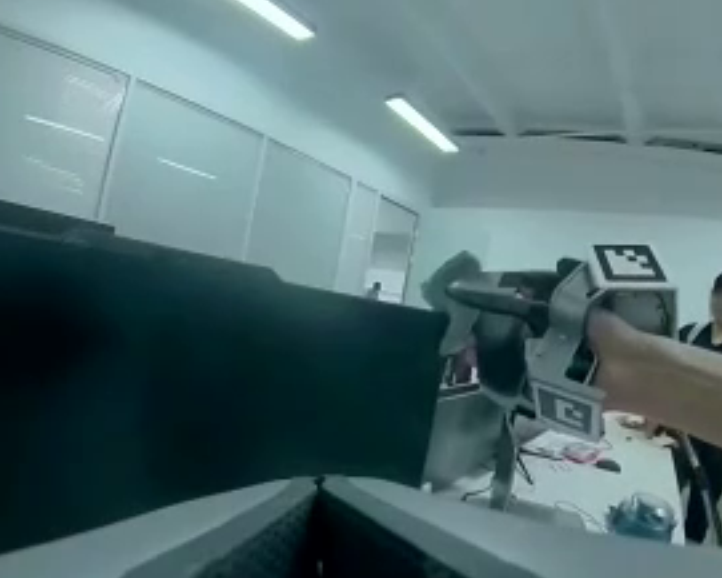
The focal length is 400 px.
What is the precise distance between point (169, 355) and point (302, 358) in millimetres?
91

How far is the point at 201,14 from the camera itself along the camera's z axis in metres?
2.54

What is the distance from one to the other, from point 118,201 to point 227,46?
1518 millimetres

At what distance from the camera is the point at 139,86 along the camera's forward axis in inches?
90.85

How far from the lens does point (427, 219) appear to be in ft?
17.42

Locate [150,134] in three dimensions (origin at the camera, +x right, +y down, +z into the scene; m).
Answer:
(-1.423, -1.071, 2.429)

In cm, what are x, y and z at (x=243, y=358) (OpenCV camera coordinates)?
(-6.9, 4.2, 23.1)

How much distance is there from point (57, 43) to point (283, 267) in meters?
2.44

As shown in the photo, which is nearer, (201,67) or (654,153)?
(201,67)

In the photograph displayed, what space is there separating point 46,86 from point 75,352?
2726 millimetres

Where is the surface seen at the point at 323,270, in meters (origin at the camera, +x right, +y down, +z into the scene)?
(-0.363, -0.184, 3.920)

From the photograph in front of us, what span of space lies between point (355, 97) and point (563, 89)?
2171mm

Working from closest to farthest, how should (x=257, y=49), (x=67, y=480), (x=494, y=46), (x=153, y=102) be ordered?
(x=67, y=480) → (x=153, y=102) → (x=257, y=49) → (x=494, y=46)

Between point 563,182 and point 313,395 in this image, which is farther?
point 563,182

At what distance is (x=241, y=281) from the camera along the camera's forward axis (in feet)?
0.74

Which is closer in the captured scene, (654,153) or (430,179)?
(654,153)

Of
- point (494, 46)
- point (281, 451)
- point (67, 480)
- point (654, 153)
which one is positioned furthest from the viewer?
point (654, 153)

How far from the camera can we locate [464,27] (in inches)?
123.98

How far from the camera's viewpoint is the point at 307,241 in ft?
12.18

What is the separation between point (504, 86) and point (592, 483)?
4070 mm

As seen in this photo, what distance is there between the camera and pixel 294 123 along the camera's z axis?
3407 mm

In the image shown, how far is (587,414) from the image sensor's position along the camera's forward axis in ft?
0.86

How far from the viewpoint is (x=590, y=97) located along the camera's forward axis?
378.8 cm
